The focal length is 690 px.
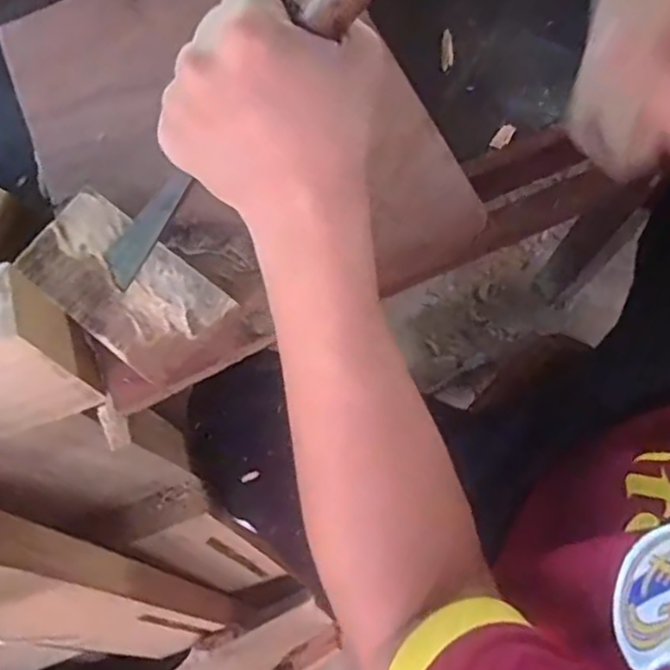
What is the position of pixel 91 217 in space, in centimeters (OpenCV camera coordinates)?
(-13.0, -6.6, 36.9)

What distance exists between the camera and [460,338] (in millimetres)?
1116

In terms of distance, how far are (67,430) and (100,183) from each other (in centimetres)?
14.9

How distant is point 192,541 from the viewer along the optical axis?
0.66 m

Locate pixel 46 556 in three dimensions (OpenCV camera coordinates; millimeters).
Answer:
(-190, 142, 477)

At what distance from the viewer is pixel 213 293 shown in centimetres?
36.5

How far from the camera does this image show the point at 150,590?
60.1 cm

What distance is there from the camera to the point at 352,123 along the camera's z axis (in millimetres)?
273

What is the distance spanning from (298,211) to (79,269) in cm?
14.8

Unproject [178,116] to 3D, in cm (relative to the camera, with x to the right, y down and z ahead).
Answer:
(-6.1, -8.9, 26.7)

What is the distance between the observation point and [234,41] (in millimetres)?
242

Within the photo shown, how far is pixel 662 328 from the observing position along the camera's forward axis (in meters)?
0.63

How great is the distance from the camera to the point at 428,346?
1.10 m

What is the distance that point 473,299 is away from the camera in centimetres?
114.4
